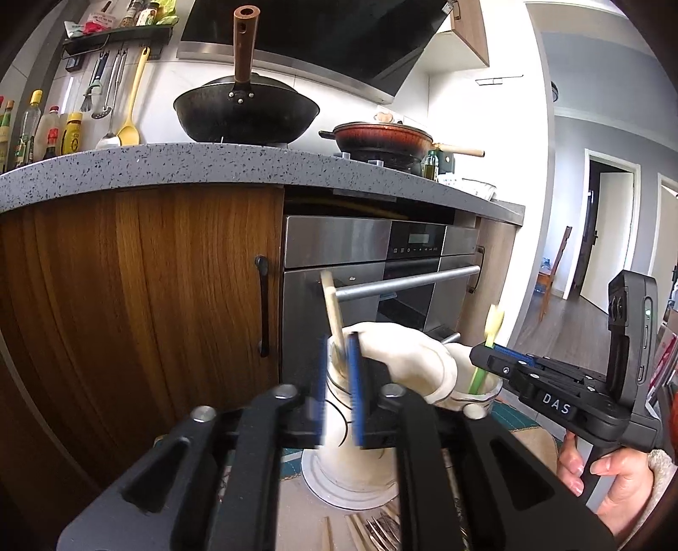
**Please give distance of the spot at pixel [445, 419] from the spot at [407, 352]. Spell it out.**
ten centimetres

**Estimate the distance between the camera and the spot at [407, 352]. Spell it out.**
sixteen centimetres

**Next: the spot at pixel [279, 193] or the wooden chopstick at [333, 314], which is closer to the camera?**
the wooden chopstick at [333, 314]

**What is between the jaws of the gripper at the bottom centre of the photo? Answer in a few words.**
A thin wooden stick

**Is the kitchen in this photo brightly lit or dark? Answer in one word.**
Bright

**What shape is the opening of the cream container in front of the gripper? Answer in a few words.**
Round

